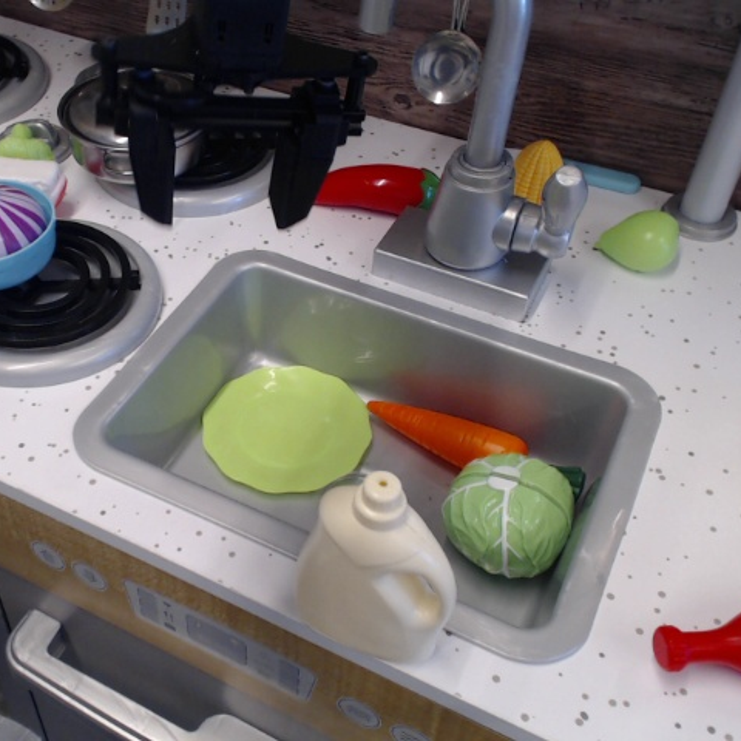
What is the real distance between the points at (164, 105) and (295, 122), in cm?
5.0
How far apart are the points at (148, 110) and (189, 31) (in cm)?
3.8
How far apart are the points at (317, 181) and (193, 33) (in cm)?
7.1
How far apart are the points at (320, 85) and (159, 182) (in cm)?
7.0
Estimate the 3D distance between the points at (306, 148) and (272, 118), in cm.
1.7
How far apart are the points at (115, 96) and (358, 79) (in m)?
0.09
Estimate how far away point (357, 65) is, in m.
0.34
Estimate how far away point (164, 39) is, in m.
0.34
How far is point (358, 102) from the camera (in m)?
0.35
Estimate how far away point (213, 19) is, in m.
0.31
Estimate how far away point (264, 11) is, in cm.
31.4
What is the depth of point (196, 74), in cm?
32.7
